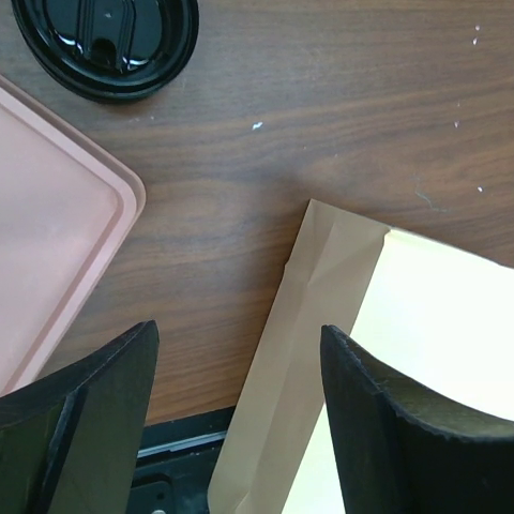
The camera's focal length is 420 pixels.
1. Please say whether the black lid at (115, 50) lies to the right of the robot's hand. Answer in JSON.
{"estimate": false}
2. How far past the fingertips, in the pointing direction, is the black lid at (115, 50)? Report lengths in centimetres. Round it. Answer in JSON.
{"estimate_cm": 15}
